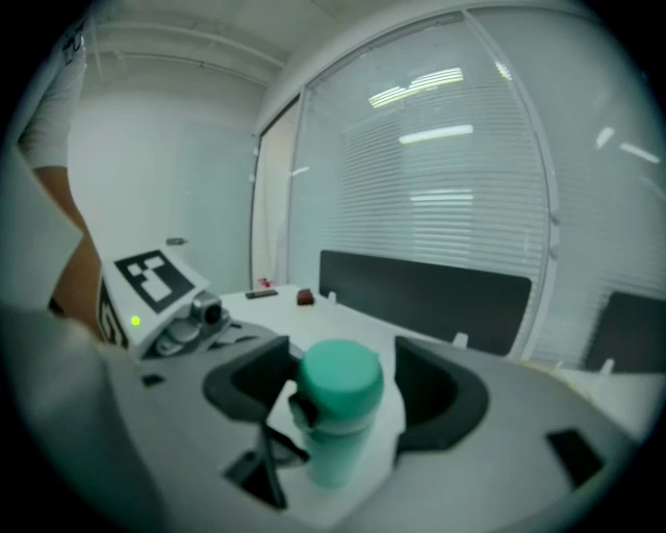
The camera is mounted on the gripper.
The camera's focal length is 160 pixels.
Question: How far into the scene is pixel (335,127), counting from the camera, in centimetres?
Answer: Around 71.3 cm

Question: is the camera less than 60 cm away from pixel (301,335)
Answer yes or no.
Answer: Yes

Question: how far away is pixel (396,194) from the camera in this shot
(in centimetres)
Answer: Around 52.7 cm

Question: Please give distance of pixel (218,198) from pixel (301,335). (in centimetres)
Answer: Around 174.5 cm

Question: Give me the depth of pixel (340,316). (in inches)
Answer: Around 23.8 in

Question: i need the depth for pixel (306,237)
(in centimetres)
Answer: Around 90.2 cm

